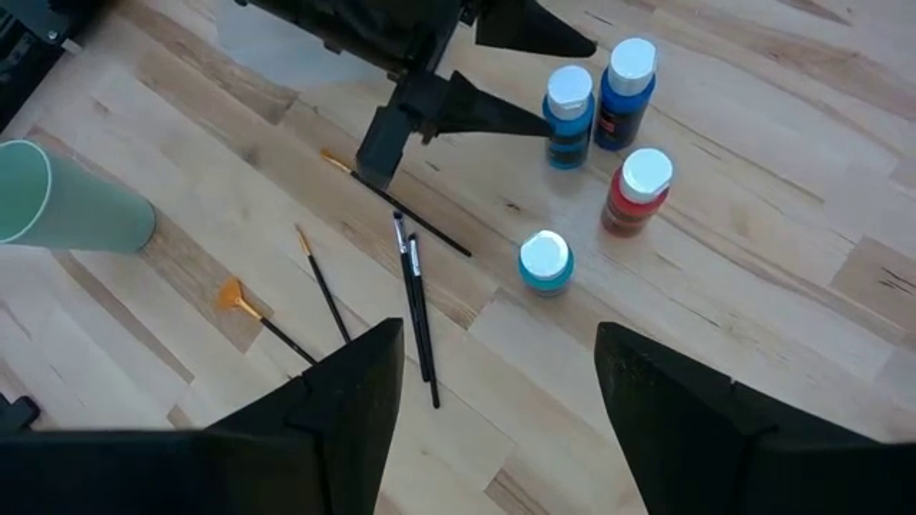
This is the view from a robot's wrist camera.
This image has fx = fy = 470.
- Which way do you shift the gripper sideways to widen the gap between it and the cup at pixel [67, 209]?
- Right.
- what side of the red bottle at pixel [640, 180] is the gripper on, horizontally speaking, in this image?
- Left.
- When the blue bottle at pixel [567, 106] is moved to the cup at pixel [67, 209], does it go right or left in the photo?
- Left.
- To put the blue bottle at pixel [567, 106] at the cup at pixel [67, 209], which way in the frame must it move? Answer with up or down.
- Down.
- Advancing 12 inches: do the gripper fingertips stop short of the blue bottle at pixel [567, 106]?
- Nope.
